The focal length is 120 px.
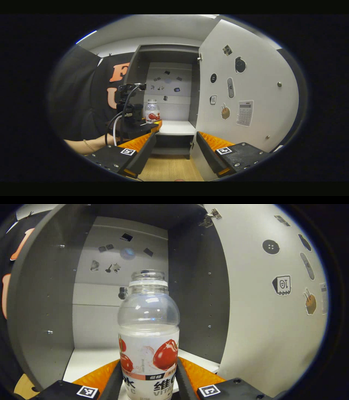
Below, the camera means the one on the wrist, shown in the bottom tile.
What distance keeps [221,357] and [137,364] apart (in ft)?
0.81

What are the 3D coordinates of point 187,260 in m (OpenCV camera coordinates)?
(0.050, -0.166, 0.406)

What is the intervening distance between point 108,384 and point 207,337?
28.4 centimetres

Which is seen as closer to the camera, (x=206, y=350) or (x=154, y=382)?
(x=154, y=382)

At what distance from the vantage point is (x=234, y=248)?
241mm

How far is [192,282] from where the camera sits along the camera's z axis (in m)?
0.38

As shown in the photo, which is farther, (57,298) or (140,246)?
(140,246)

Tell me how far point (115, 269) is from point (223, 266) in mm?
341

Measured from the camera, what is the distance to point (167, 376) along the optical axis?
0.10 metres

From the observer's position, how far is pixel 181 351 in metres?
0.38

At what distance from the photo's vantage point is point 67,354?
0.18 metres

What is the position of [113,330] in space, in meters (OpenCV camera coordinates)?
(-0.197, 0.106, 0.349)

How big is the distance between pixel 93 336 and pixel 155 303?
33.7 centimetres

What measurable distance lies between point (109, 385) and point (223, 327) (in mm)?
270

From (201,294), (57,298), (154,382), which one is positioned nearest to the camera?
(154,382)

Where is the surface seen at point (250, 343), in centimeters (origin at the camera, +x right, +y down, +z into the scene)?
(16.1, 9.2, 19.7)

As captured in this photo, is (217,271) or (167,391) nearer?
(167,391)

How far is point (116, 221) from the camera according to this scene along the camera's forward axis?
372mm

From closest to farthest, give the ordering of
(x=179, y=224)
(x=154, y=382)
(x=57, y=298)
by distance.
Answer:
1. (x=154, y=382)
2. (x=57, y=298)
3. (x=179, y=224)

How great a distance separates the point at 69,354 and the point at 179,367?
289 mm

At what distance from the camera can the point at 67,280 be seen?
0.20 metres

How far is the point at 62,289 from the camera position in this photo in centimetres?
17.4

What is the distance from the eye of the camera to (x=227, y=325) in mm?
264
